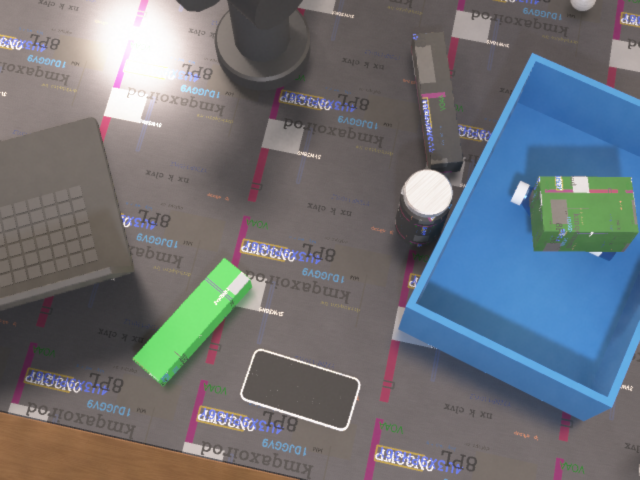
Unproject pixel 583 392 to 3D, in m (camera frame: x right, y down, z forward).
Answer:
(0.302, 0.175, 1.053)

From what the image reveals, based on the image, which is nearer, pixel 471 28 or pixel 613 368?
pixel 613 368

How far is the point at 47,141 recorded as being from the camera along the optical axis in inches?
50.12

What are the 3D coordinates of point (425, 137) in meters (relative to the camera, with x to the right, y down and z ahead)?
(0.145, -0.141, 1.266)

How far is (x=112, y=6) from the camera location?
4.444ft

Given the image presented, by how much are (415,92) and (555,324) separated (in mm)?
379

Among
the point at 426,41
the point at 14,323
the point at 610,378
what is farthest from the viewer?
the point at 426,41

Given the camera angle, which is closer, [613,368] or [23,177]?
[613,368]

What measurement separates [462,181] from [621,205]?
0.231 metres

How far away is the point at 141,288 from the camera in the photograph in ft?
3.997

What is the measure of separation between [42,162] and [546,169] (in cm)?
69.3

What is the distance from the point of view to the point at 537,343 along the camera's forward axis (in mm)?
1190

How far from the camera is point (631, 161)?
4.166 feet

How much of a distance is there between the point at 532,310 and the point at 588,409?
15.7 cm

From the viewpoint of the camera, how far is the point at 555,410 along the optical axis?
3.824ft

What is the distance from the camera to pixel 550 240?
3.685ft

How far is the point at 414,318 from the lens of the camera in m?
1.114
